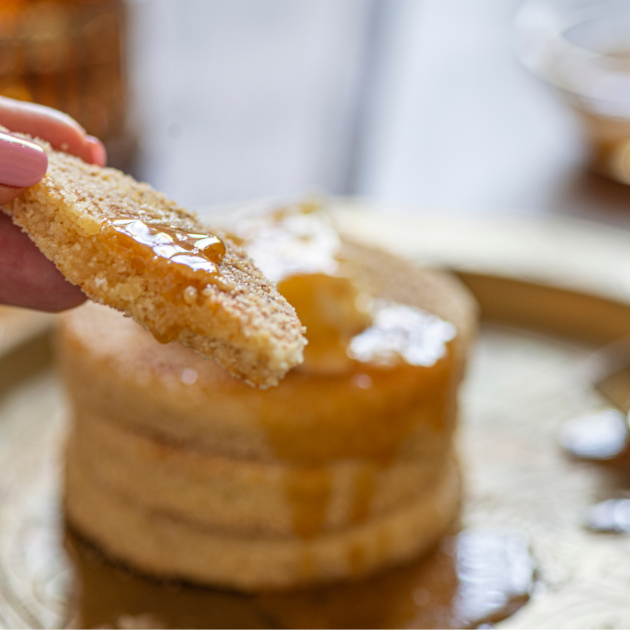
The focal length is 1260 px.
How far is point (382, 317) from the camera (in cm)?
30.8
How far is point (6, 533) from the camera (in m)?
0.313
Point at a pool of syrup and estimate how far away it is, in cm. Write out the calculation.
Pixel: (171, 244)
Edges: (111, 226), (222, 258)
Apparent size = sqrt((222 - 111)**2 + (258 - 226)**2) = 116 px
True size ~ 2.1 cm
Depth = focal length * true size / apparent size = 1260 * 2.1 / 116 = 22.8 cm
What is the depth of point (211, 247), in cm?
22.8
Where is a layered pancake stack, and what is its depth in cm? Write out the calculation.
Pixel: (280, 440)
Edges: (66, 506), (466, 352)
Apparent size = sqrt((466 - 66)**2 + (506 - 352)**2) = 429 px
True size ~ 10.1 cm
Depth = focal length * true size / apparent size = 1260 * 10.1 / 429 = 29.7 cm
